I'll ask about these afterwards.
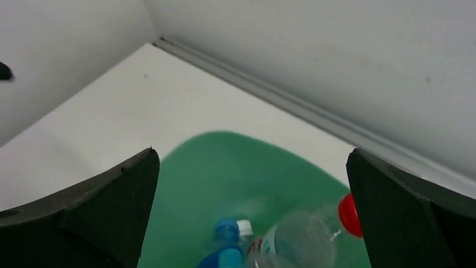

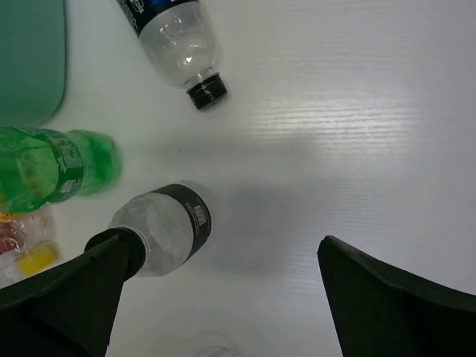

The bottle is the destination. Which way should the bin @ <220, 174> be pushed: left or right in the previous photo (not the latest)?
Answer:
right
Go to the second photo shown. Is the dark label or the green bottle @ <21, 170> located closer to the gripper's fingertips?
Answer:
dark label
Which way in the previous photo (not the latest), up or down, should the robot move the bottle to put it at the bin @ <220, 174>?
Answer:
up
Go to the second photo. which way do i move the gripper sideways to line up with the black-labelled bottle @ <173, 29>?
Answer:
left
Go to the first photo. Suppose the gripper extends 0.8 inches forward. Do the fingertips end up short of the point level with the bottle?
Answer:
Nope
